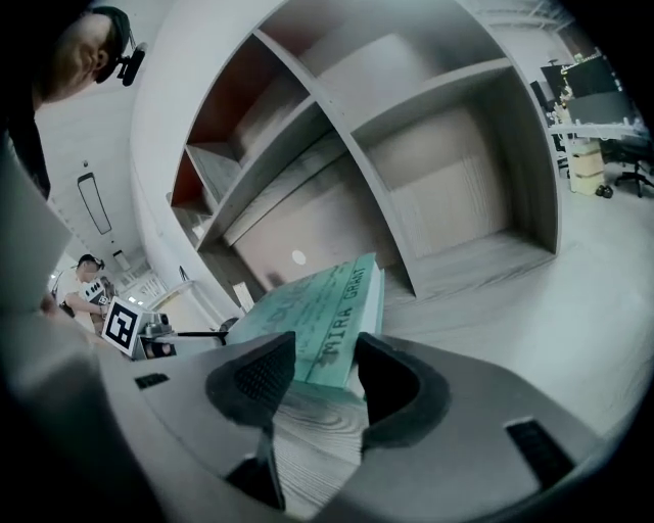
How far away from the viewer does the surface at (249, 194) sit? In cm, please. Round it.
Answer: Relative to the camera, the surface at (249, 194) sits at a depth of 35 cm.
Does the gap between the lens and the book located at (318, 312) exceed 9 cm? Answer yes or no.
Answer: Yes.
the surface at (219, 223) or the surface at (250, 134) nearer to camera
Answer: Weighing the surface at (219, 223) against the surface at (250, 134) for camera distance, the nearer is the surface at (250, 134).
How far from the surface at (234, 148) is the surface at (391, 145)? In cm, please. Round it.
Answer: The 3D distance between the surface at (391, 145) and the surface at (234, 148) comes to 42 cm.
